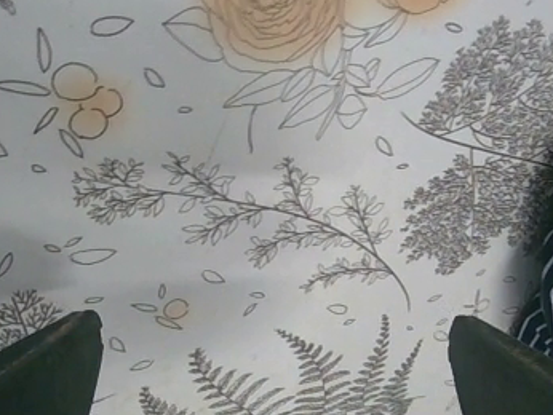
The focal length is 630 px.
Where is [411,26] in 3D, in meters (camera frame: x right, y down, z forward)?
(0.036, -0.048, 0.168)

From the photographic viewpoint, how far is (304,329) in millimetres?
209

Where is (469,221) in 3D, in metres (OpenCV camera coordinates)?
(0.067, 0.005, 0.218)

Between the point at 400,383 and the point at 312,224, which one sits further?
the point at 400,383

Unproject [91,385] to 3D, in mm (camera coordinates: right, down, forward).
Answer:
(-42, 41, 140)

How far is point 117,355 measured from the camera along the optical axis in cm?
17.9

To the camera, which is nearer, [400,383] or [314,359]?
[314,359]

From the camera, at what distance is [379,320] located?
224 millimetres

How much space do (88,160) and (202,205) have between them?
3.3 centimetres

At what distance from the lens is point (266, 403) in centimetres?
21.9

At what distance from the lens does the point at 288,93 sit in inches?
6.37

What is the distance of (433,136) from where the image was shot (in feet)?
0.629

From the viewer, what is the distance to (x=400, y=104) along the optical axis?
18.0 centimetres

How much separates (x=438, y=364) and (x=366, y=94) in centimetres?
13.4

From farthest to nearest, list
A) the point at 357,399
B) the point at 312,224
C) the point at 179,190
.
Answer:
the point at 357,399 → the point at 312,224 → the point at 179,190

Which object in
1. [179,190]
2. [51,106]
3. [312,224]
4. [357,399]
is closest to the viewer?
[51,106]

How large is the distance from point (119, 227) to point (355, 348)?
10.7 centimetres

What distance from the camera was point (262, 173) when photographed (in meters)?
0.170

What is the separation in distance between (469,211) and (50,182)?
0.138 m

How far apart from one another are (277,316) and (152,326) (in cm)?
4.2

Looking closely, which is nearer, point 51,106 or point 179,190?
point 51,106

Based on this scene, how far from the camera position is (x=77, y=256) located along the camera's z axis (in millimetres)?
157
